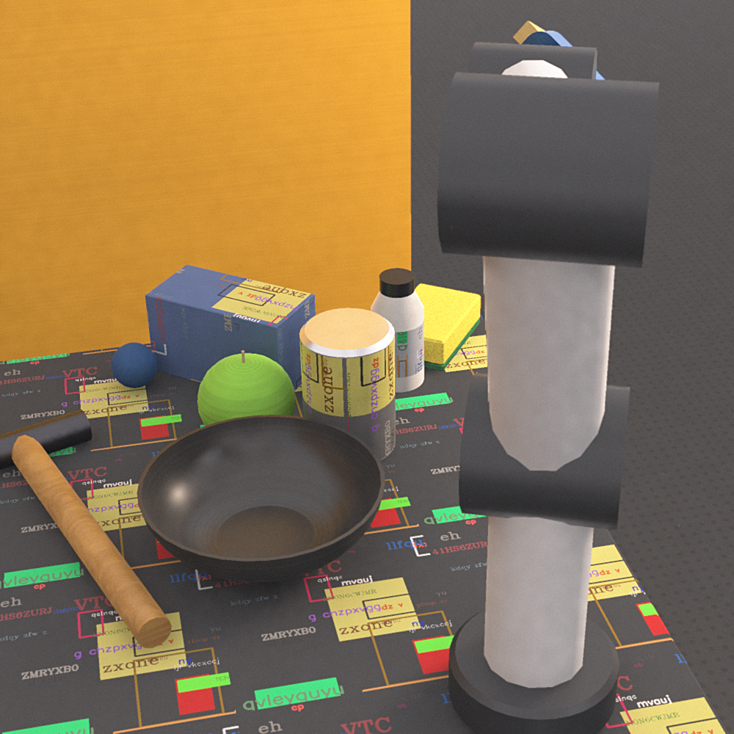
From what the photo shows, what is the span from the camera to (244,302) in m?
1.188

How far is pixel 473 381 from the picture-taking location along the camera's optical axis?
78.3 cm

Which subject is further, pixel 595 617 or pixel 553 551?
pixel 595 617

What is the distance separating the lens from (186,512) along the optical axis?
104.0 centimetres

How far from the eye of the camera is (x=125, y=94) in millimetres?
1470

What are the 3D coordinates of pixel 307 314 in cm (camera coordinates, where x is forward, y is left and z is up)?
(119.4, 5.1, 4.5)

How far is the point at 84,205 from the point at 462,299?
48.1cm

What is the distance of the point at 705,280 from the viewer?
3329 millimetres

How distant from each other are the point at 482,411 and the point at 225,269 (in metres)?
0.876

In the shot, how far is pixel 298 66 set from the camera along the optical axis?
1.495 metres

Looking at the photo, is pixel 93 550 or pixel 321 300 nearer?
pixel 93 550

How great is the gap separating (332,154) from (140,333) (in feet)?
1.009

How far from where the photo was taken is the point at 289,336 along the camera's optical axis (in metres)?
1.174

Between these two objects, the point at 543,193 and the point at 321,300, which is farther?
the point at 321,300

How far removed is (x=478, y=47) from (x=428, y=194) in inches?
109.94

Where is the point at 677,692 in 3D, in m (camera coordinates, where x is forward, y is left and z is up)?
(0.889, -0.199, -0.208)

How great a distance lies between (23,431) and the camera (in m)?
1.114
